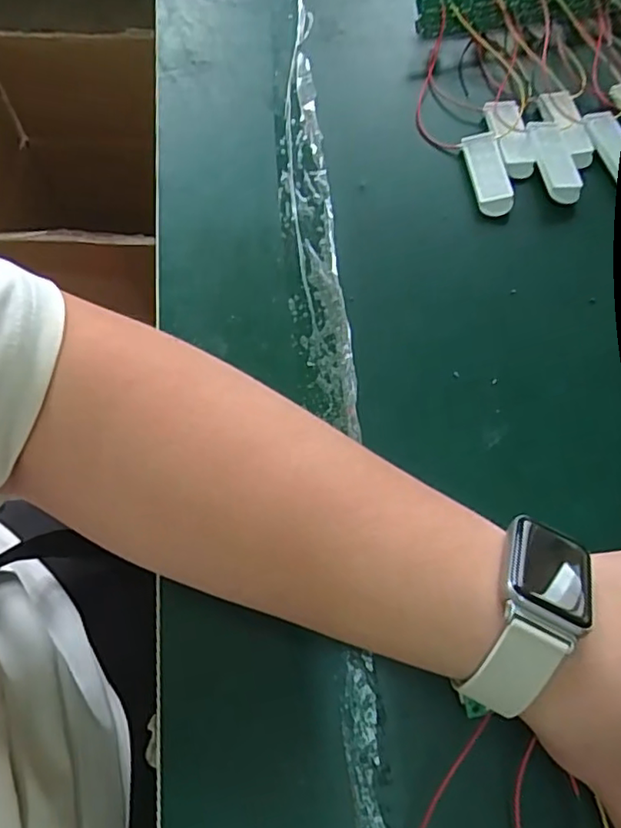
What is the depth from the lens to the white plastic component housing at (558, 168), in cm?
36.9
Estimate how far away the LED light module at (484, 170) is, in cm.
36.7
